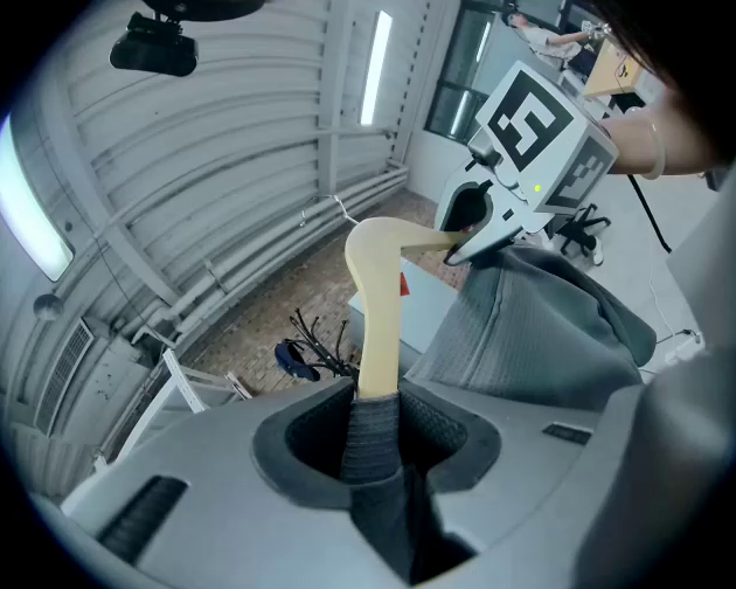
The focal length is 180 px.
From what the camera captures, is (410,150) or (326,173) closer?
(326,173)

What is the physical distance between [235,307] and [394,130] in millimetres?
3612

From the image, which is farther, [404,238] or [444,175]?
[444,175]

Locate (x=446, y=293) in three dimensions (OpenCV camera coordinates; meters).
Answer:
(0.480, -0.003, 1.019)

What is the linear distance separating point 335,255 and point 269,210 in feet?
2.819

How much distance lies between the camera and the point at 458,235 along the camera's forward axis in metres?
0.176

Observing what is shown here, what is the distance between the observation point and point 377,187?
2.429 m

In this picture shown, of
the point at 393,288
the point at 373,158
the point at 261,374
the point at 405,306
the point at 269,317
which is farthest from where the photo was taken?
the point at 373,158

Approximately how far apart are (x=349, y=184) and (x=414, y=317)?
2.361m

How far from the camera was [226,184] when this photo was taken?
1.079 metres

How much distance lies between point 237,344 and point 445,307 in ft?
5.171

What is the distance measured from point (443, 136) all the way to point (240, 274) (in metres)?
3.606

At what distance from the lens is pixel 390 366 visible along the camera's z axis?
0.096m

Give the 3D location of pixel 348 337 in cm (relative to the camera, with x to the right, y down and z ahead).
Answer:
(-16.0, 35.5, 143.6)

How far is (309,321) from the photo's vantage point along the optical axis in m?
1.452

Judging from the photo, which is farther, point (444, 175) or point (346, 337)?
point (444, 175)

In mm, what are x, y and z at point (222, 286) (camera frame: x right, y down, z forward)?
(-1164, -59, 1182)

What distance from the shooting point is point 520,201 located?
0.102m

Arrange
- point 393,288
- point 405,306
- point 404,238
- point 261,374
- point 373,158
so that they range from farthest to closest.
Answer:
point 373,158 > point 261,374 > point 405,306 > point 404,238 > point 393,288

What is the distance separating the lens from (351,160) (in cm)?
212.6

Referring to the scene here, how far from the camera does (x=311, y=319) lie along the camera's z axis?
1466 millimetres

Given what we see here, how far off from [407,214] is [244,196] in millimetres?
2252

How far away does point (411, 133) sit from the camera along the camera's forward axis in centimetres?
245.5
